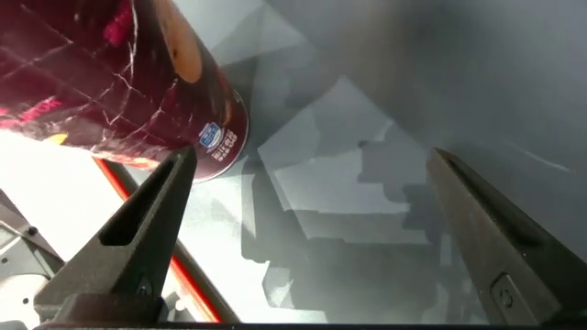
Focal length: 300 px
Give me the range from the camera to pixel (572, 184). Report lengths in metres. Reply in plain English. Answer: Pixel (572, 184) is at a depth of 0.18 m.
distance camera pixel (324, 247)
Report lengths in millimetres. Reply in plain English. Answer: Pixel (324, 247) sits 175 mm from the camera.
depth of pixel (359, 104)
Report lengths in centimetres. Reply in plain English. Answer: The camera sees pixel (359, 104) at a depth of 20 cm.
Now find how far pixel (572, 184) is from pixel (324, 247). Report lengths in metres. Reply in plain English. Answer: The straight-line distance between pixel (324, 247) and pixel (572, 184) is 0.15 m.
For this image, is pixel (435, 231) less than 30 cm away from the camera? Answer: Yes.
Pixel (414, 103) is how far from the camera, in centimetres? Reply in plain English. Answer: Pixel (414, 103) sits 19 cm from the camera.
